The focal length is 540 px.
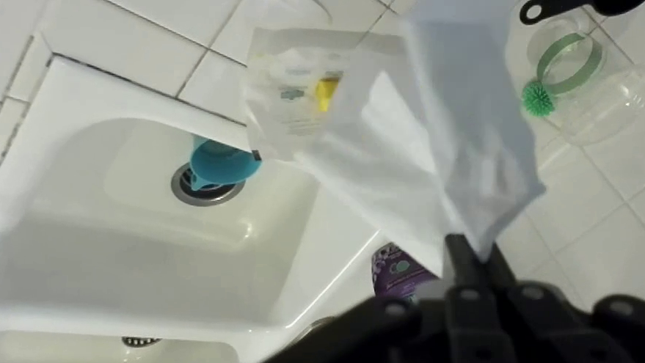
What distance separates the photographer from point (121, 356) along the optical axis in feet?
3.94

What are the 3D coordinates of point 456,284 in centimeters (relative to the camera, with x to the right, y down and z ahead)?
(3.5, 2.7, 13.5)

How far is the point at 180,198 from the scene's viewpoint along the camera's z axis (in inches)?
34.37

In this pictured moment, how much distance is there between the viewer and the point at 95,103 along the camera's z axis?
1.557 ft

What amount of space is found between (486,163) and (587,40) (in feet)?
1.42

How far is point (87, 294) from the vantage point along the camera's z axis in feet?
2.61

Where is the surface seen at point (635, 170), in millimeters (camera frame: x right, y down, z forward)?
(376, -14, 615)

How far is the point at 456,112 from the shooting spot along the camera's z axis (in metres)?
0.16

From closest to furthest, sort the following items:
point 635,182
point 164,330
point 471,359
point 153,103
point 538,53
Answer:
1. point 471,359
2. point 153,103
3. point 538,53
4. point 635,182
5. point 164,330

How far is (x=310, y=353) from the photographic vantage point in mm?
104

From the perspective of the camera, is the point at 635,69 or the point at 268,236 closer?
the point at 635,69

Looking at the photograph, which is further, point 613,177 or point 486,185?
point 613,177

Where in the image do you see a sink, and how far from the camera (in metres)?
(146,226), 0.889 metres

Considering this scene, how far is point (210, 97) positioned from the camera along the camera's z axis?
49.9 centimetres

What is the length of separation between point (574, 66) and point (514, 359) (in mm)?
530

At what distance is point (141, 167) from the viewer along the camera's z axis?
0.81 metres

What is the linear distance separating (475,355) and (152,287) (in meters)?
0.82

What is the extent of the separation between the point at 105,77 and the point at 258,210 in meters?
0.50

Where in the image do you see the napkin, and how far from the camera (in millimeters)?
(472, 108), 162 millimeters
